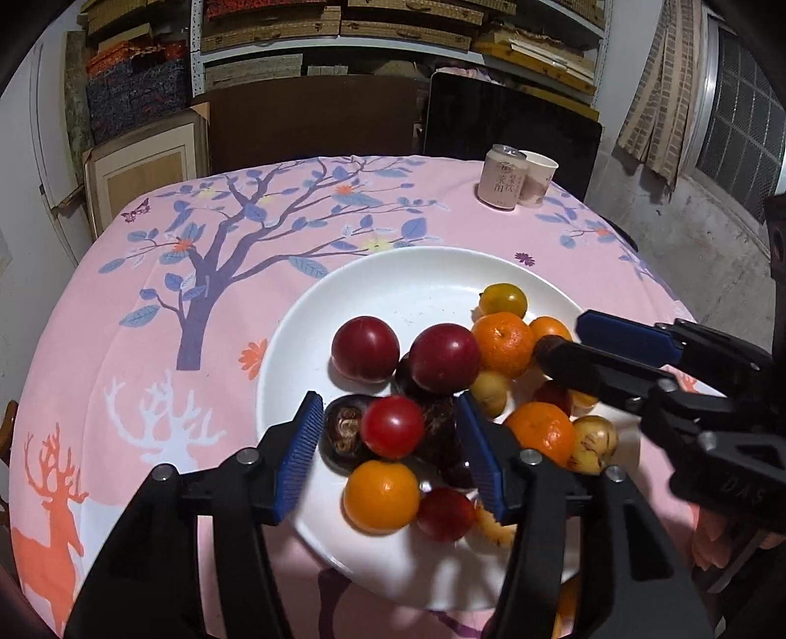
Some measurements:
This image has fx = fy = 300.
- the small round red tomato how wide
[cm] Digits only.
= 2.9
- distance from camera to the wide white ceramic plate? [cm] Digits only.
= 24.6
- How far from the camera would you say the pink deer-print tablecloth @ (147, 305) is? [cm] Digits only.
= 22.1
